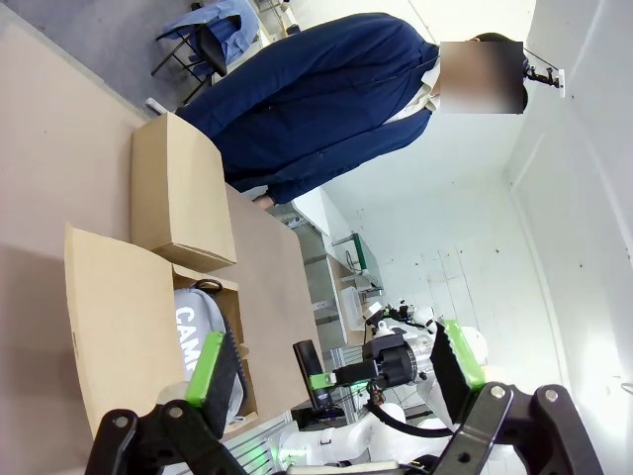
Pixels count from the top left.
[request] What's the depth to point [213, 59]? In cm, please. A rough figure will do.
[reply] 202
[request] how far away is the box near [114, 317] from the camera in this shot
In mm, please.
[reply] 316
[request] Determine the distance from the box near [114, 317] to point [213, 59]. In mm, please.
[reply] 2155
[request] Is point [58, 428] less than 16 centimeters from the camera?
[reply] no
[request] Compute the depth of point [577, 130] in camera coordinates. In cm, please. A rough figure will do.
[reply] 213
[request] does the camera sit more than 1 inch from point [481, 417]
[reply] yes
